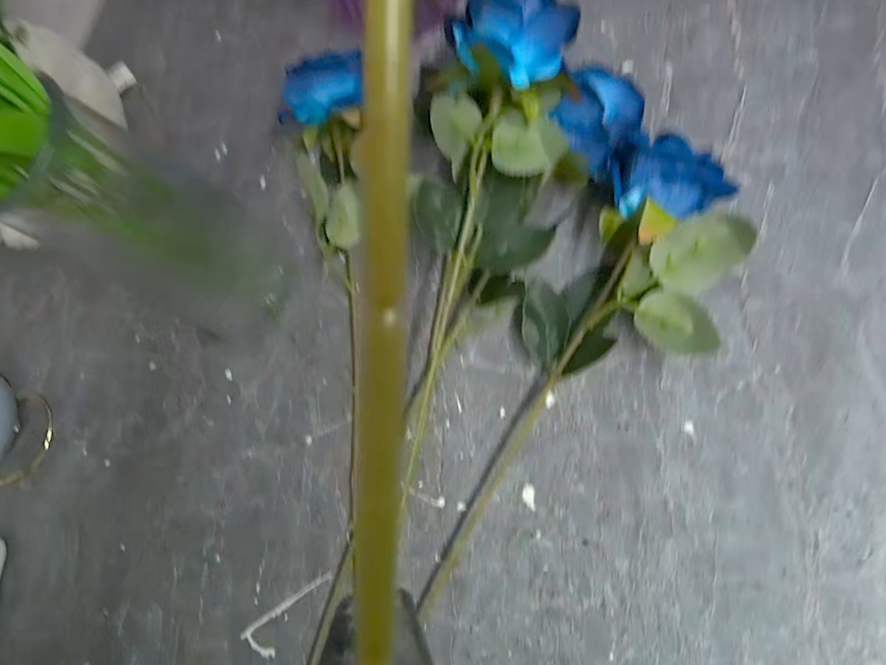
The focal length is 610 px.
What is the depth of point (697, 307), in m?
0.30
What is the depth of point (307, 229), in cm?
44.0
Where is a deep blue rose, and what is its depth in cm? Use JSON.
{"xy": [516, 19], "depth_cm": 30.1}
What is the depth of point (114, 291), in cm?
49.2
